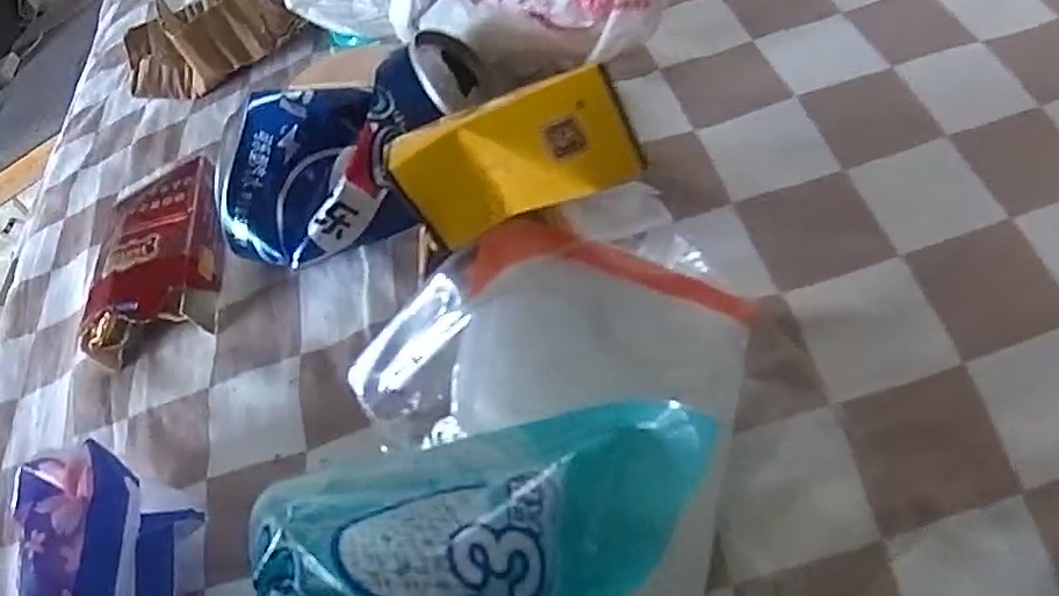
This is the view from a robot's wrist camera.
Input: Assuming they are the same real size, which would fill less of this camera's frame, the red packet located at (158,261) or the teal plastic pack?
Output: the red packet
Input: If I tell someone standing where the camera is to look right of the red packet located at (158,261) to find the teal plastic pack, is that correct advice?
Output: yes
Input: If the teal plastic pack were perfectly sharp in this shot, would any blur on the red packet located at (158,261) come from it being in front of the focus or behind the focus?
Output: behind the focus
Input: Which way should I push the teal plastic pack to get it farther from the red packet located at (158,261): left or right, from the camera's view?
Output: right
